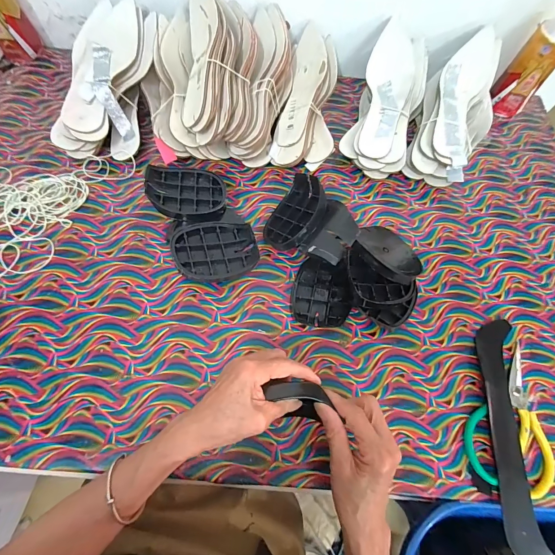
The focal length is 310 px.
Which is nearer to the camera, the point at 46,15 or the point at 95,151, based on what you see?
the point at 95,151

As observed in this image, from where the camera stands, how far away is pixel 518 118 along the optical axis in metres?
0.660

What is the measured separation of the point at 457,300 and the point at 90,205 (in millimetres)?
601

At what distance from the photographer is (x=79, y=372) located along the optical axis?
397 mm

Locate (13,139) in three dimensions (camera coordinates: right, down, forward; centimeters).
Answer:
(-47.6, -24.7, 55.1)

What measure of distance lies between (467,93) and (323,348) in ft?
1.756

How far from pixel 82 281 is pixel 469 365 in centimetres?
57.2

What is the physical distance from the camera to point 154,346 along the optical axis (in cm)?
41.6

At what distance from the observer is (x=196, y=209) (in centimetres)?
47.1

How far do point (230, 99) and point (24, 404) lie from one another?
509 millimetres

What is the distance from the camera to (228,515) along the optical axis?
0.415 metres

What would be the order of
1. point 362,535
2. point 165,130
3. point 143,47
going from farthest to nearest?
point 143,47 > point 165,130 > point 362,535

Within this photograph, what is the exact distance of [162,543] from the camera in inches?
14.83

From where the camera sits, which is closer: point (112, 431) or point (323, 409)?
point (323, 409)

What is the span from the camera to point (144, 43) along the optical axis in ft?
1.865

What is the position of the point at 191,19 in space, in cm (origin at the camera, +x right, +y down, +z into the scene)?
(-15.1, -44.7, 53.9)

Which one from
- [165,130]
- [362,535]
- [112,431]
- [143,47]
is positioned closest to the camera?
[362,535]

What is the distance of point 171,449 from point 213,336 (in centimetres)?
16.2

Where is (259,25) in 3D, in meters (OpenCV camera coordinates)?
(-0.033, -0.464, 0.572)

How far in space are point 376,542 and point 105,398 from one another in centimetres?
34.0

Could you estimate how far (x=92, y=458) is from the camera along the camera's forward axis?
0.359m

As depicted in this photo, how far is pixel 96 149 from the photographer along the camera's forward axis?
0.535 meters

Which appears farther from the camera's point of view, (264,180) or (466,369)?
(264,180)
